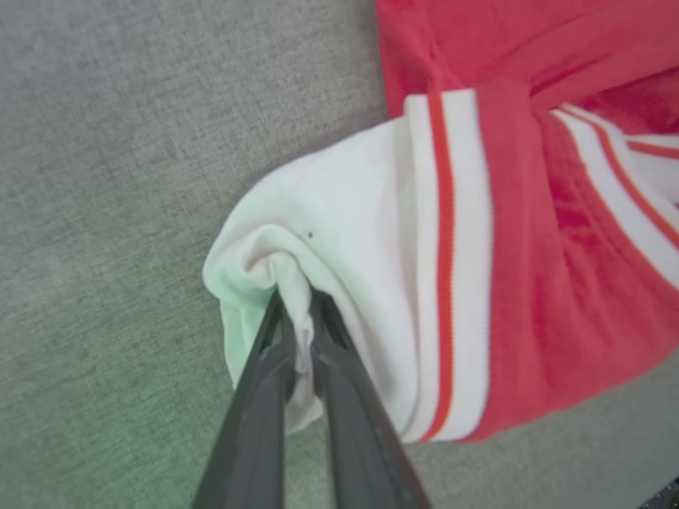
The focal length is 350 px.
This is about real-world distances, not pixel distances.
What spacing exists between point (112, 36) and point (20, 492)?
6.02 inches

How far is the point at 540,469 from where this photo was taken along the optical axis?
14.2 centimetres

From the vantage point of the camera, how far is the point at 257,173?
0.114 m

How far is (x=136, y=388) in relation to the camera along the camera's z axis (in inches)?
4.06

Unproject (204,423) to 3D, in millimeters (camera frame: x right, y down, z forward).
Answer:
(-43, 54, 108)

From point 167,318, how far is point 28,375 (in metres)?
0.046

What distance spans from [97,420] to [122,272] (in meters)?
0.047

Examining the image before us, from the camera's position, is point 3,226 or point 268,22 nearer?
point 3,226

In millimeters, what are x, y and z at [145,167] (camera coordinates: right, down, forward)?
(-64, -28, 107)

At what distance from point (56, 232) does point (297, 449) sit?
10.5cm

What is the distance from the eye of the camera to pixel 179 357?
4.18 inches

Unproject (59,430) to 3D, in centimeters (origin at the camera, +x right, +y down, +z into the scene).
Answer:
(-8.7, 5.5, 9.8)

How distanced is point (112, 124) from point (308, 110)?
2.59 inches

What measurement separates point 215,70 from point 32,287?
9.3cm

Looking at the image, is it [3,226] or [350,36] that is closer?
[3,226]

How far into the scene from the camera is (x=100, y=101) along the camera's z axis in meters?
0.106

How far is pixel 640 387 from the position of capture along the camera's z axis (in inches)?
5.97

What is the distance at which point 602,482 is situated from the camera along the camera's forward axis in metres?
0.151

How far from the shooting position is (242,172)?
4.44 inches

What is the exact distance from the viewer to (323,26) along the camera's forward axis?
122 mm
